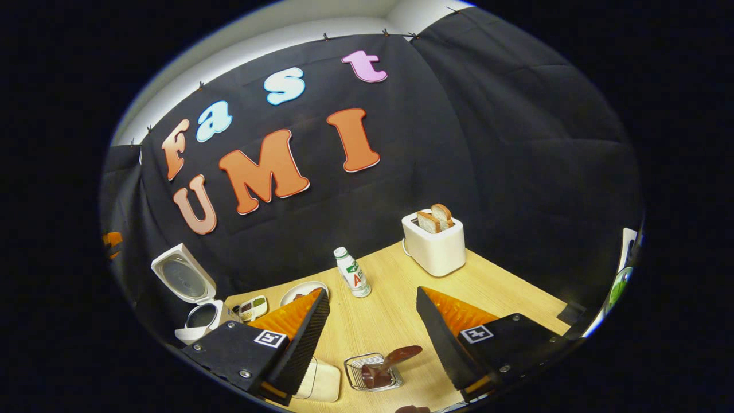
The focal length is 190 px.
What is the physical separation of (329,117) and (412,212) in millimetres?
617

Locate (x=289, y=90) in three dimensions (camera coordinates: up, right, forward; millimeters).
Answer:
(607, -355, 581)

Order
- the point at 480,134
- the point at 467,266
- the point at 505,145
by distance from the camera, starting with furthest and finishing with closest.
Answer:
the point at 480,134, the point at 505,145, the point at 467,266

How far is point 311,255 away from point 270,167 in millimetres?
481

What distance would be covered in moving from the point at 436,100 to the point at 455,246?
792 millimetres

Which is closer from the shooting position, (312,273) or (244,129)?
(244,129)

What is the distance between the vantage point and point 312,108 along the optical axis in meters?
0.633

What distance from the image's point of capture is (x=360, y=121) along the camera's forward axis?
69.3cm

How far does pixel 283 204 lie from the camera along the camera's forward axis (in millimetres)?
712

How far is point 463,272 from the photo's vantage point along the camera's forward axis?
17.25 inches

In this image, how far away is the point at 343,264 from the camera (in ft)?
1.531

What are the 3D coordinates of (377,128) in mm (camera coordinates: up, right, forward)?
(406, 37, 717)

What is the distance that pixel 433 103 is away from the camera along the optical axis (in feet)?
2.320

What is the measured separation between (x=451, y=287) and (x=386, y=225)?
47.4 centimetres

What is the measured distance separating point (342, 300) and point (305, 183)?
52.5 cm

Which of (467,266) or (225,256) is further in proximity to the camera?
(225,256)

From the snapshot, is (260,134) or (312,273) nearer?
(260,134)

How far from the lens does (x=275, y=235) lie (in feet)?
2.413

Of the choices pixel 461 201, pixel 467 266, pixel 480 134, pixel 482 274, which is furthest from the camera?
pixel 461 201

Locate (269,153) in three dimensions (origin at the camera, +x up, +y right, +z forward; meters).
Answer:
(0.269, -0.412, 0.641)

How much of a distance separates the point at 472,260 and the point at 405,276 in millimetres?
220

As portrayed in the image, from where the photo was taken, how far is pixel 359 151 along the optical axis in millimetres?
727

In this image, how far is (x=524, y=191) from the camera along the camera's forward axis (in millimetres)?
573
